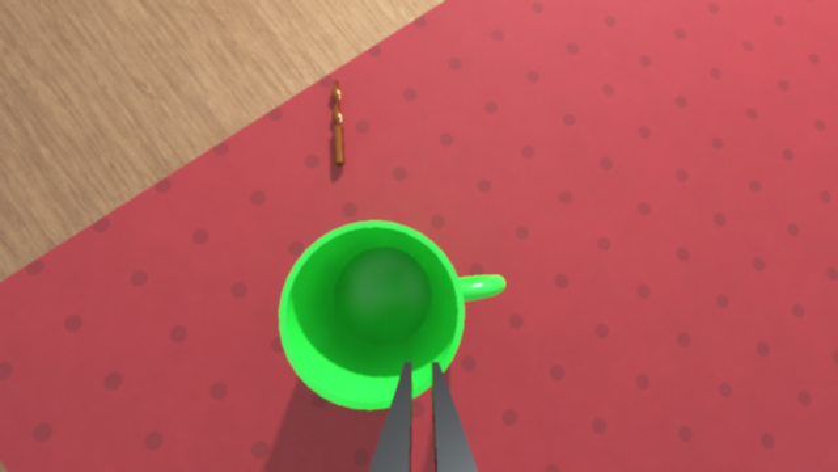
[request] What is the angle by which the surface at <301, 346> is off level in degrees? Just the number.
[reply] 90
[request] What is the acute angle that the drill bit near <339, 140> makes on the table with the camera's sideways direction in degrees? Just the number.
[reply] 86
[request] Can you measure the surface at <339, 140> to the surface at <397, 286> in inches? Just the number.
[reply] 5
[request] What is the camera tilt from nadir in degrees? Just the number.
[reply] 9
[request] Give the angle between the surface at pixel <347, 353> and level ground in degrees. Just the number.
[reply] 90
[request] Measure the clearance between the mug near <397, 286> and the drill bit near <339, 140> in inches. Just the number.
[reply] 3
